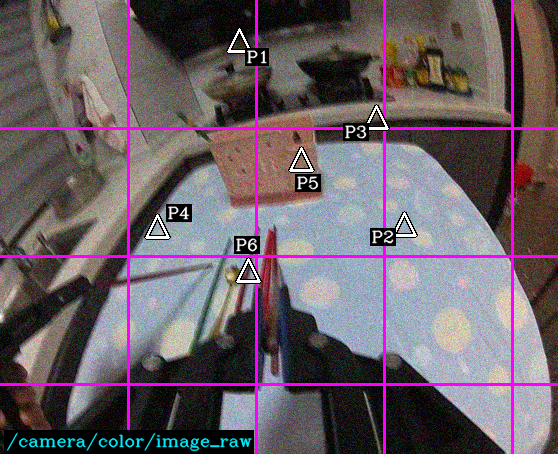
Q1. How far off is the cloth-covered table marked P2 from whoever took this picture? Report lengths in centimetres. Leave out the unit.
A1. 33.1

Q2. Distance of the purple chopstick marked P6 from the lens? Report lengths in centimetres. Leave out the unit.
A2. 33.5

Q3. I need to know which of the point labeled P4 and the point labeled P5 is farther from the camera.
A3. point labeled P4

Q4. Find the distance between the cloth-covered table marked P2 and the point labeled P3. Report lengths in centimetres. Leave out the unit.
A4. 48.1

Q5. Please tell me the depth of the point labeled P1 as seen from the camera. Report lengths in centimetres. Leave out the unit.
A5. 90.0

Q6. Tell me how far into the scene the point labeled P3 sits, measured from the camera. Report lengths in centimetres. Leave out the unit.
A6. 64.9

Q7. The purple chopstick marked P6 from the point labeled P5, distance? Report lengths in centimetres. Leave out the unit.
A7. 20.3

